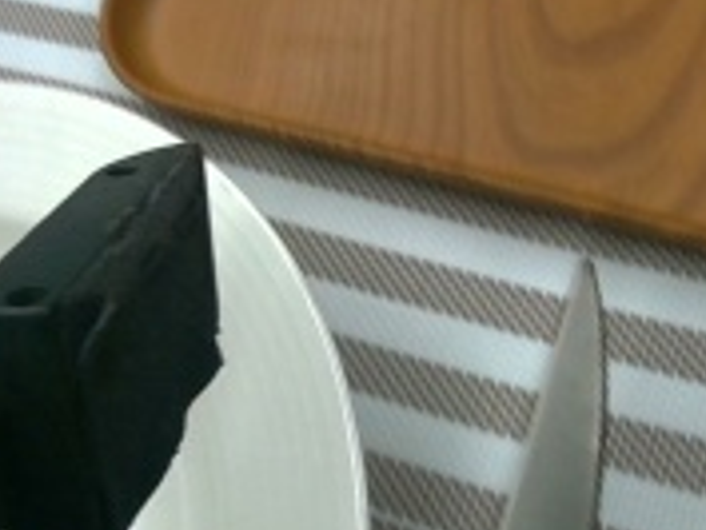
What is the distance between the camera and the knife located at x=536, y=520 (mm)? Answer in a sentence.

The depth of the knife located at x=536, y=520 is 174 mm.

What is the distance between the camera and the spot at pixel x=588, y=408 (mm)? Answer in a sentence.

The depth of the spot at pixel x=588, y=408 is 179 mm.

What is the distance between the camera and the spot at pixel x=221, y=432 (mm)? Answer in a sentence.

The depth of the spot at pixel x=221, y=432 is 176 mm.

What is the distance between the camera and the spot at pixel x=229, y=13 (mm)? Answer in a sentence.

The depth of the spot at pixel x=229, y=13 is 240 mm.

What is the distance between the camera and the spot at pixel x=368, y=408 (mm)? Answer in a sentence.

The depth of the spot at pixel x=368, y=408 is 193 mm.

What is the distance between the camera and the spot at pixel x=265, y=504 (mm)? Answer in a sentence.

The depth of the spot at pixel x=265, y=504 is 166 mm.

